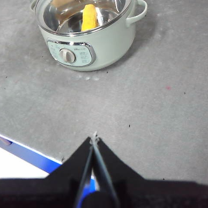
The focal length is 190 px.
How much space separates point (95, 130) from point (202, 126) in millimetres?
223

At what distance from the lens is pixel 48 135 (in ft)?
1.483

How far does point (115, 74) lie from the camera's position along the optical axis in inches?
20.15

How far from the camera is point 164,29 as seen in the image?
0.564 meters

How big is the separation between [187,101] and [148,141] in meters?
0.126

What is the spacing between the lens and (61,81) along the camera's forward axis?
528 mm

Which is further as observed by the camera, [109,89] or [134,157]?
[109,89]

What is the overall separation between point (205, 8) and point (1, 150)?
0.670 meters

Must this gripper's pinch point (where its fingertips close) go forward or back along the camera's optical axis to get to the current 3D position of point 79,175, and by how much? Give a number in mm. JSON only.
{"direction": "back", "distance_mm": 42}

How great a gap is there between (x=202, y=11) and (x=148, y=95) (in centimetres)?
32.1

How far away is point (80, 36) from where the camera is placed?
412 millimetres

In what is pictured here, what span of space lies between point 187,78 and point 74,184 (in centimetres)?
46.3

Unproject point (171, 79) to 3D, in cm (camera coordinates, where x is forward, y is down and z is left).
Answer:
(47.9, -6.0, -16.2)

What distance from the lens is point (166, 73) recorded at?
488 mm

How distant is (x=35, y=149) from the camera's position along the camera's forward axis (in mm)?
439

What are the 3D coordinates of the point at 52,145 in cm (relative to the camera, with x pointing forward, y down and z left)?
(43.8, 9.4, 11.7)

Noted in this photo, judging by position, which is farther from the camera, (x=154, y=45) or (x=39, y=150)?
(x=154, y=45)

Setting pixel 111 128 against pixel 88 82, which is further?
pixel 88 82

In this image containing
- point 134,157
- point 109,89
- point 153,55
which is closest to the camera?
point 134,157

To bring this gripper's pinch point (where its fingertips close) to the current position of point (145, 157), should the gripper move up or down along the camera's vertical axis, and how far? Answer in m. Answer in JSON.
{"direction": "down", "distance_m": 0.078}

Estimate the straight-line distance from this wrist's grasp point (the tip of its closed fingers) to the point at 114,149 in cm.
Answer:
29.9

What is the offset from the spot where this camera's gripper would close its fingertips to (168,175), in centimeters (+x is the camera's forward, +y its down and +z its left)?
(25.0, 10.6, -12.5)

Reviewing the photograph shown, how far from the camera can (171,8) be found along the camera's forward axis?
0.602 meters

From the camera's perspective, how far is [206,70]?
476 millimetres

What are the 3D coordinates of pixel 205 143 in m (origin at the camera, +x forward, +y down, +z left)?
(0.393, 0.077, -0.197)

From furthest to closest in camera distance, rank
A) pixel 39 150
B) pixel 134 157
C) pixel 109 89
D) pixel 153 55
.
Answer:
1. pixel 153 55
2. pixel 109 89
3. pixel 39 150
4. pixel 134 157

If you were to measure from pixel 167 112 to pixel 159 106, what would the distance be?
0.022m
